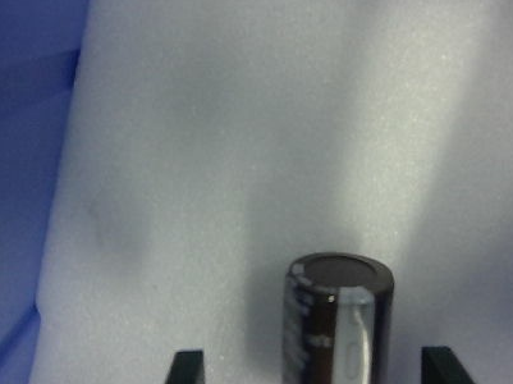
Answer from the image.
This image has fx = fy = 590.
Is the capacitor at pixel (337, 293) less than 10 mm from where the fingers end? no
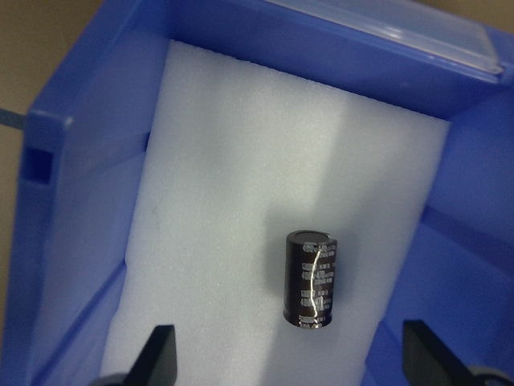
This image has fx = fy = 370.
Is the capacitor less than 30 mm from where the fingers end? no
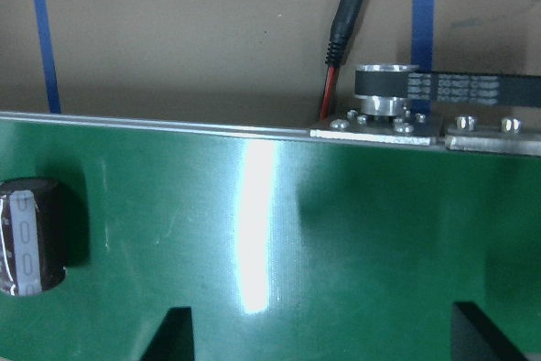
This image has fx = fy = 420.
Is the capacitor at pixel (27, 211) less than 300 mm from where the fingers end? yes
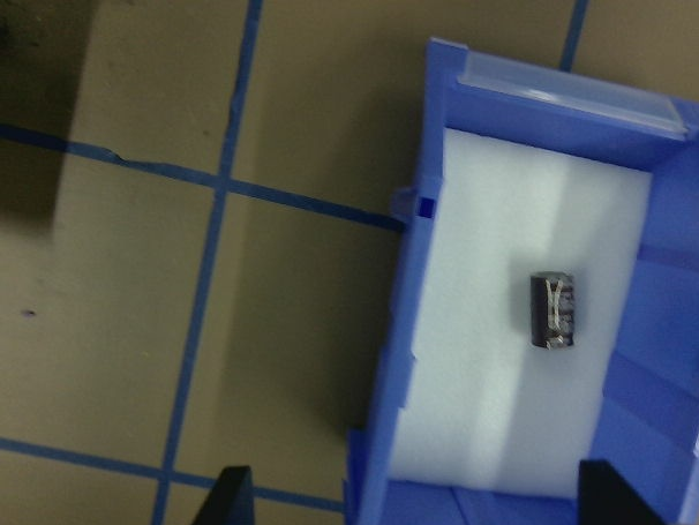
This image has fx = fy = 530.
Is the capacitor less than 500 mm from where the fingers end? yes
